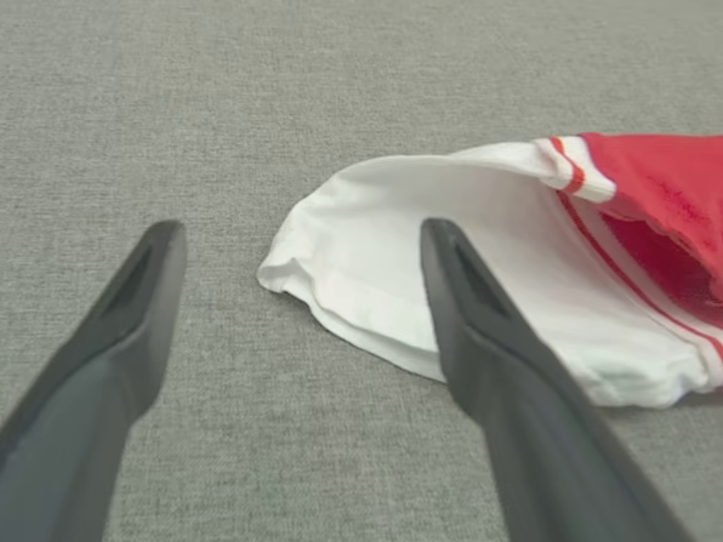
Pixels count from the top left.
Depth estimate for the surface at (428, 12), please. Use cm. The surface at (428, 12) lies at roughly 32.8 centimetres from the camera.
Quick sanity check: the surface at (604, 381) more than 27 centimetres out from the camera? no
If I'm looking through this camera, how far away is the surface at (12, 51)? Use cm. Measured from the camera, the surface at (12, 51) is 24.6 centimetres away.
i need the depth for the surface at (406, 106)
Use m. Measured from the camera, the surface at (406, 106) is 0.266 metres away.
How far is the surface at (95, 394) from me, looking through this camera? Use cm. The camera is separated from the surface at (95, 394) by 7.0 centimetres.
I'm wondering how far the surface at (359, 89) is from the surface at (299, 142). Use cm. Measured point to point, the surface at (299, 142) and the surface at (359, 89) are 4.9 centimetres apart.
